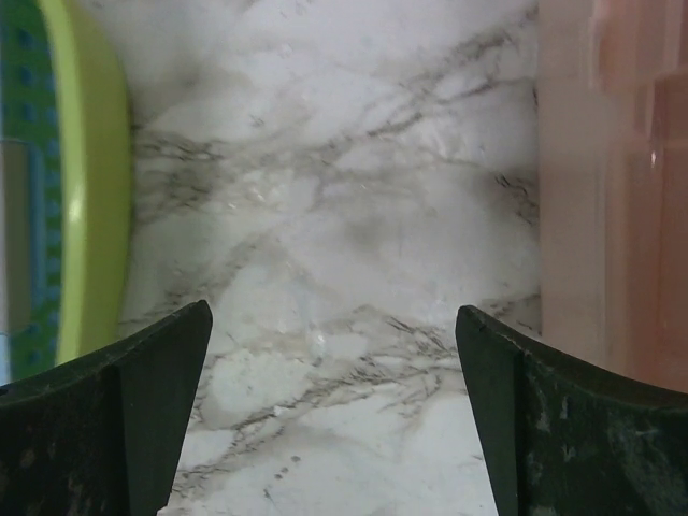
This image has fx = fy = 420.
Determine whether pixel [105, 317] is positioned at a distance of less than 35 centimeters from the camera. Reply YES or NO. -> YES
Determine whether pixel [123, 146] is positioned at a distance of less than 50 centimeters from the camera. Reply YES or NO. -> YES
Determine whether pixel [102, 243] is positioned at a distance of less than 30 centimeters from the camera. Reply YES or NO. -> YES
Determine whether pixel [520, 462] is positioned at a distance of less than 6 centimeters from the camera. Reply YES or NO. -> NO
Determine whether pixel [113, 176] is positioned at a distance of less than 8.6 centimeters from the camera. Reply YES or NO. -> NO
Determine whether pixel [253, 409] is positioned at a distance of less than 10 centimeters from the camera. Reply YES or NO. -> NO
